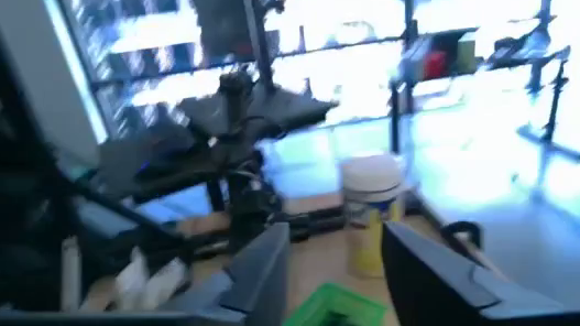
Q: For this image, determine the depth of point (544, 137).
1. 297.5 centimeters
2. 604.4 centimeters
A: 1. 297.5 centimeters
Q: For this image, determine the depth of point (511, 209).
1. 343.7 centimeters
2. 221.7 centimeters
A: 2. 221.7 centimeters
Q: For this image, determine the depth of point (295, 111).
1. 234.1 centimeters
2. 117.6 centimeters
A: 2. 117.6 centimeters
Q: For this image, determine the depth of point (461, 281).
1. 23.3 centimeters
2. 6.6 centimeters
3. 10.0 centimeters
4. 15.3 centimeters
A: 2. 6.6 centimeters
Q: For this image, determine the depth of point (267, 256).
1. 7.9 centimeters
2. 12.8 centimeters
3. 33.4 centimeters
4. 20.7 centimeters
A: 1. 7.9 centimeters
